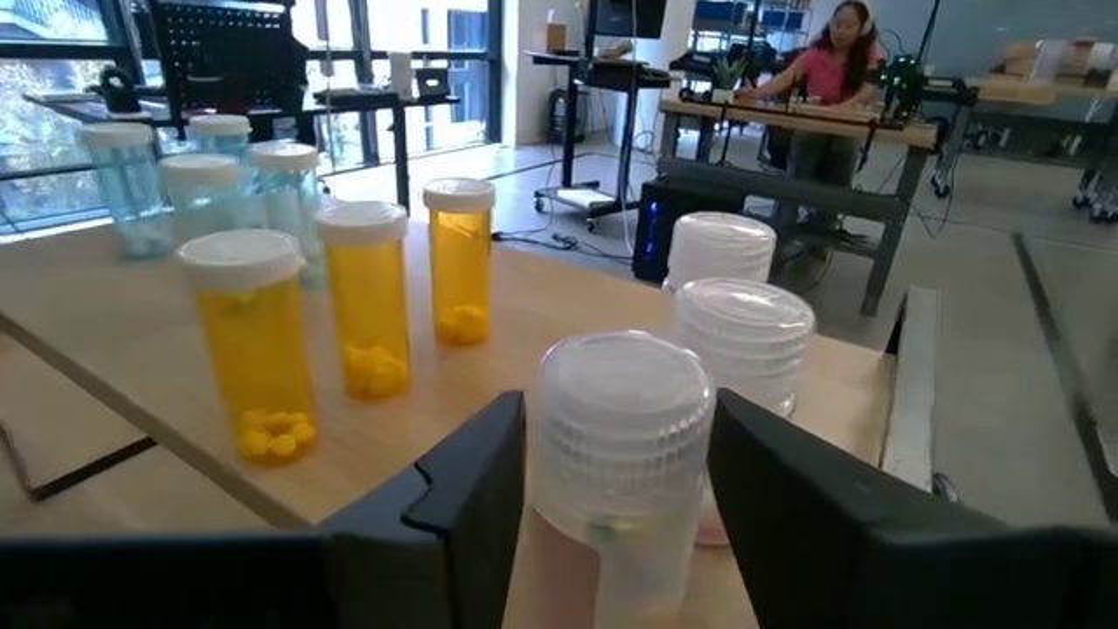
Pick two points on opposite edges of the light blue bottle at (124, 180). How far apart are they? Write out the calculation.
Real span ≈ 6.3 cm
Opposite edges: (114, 123), (139, 257)
Span in the image = √((139 − 114)² + (257 − 123)²) = 136 px
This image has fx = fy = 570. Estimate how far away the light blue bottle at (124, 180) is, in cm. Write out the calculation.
Depth = focal length × real span / span in the image = 570 × 6.3 / 136 = 26.4 cm
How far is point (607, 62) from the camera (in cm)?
325.5
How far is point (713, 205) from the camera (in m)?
2.667
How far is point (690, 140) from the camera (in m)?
3.494
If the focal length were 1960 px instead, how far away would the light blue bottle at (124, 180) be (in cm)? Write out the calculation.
Depth = focal length × real span / span in the image = 1960 × 6.3 / 136 = 90.8 cm
